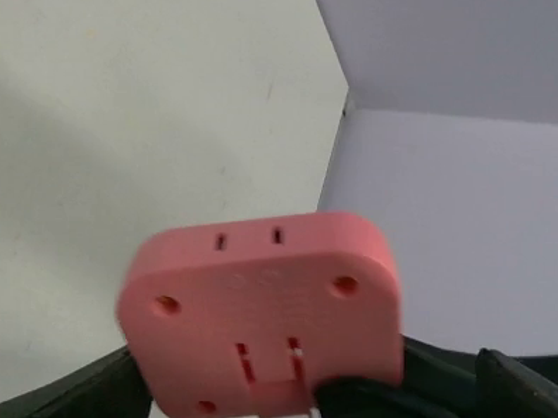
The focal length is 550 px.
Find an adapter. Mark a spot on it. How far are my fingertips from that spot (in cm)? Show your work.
Where the fingertips would meet: at (315, 357), depth ≈ 14.9 cm
Adapter: at (255, 310), depth ≈ 12.2 cm
Ahead = object depth - fingertip depth = 12.2 - 14.9 = -2.7 cm
Right of the fingertips ≈ -1.2 cm
Down from the fingertips ≈ -1.4 cm
Total distance = √(ahead² + right² + down²) = √((-2.7)² + (-1.2)² + (-1.4)²) = 3.3 cm
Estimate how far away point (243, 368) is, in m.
0.134
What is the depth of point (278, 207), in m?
0.730
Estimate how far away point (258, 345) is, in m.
0.129
